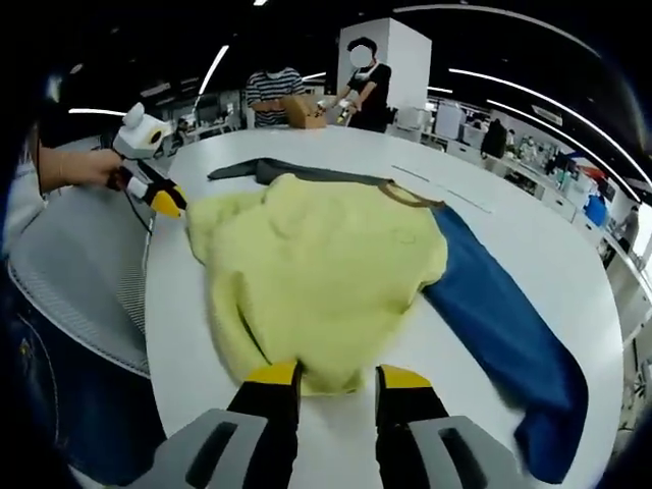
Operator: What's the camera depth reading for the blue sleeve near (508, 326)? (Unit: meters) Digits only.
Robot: 0.151
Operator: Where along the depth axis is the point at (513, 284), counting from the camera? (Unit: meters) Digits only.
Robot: 0.198
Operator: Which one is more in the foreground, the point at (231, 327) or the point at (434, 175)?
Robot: point at (231, 327)
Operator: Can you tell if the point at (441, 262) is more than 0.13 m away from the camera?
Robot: yes
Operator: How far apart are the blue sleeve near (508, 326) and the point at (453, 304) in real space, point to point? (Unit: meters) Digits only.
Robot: 0.066
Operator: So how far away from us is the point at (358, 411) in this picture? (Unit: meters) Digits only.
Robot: 0.108
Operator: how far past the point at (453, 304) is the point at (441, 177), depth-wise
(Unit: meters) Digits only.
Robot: 0.316
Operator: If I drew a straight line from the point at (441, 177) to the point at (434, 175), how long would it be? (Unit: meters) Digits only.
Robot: 0.021
